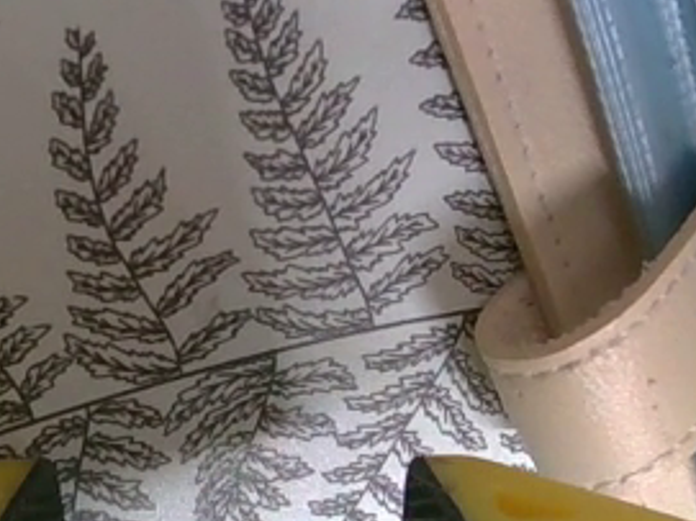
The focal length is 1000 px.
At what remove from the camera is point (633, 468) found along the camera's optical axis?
0.110 m

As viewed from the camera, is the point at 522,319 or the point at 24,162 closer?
the point at 24,162

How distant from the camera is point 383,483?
11.6 cm

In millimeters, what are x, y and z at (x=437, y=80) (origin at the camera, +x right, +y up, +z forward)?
(9, 18, 102)

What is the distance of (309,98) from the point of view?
95 millimetres

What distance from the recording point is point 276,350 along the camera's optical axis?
0.337ft

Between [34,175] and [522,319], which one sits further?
[522,319]

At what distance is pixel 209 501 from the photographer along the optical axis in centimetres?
10.5

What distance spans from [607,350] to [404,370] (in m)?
0.021

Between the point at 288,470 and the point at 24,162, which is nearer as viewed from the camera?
the point at 24,162

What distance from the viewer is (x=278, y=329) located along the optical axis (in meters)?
0.102

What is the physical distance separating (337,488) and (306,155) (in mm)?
38

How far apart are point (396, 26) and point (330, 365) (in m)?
0.035

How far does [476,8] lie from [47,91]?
0.141ft

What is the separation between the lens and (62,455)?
3.72 inches

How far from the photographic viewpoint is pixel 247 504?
0.352ft

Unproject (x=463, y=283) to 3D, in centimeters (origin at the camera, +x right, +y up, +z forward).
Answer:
(1.2, -0.2, 11.2)

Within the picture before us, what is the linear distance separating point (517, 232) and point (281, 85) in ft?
0.107

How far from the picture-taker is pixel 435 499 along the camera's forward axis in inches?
3.39

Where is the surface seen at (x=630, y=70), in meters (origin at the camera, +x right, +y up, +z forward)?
(0.028, 0.019, 0.102)
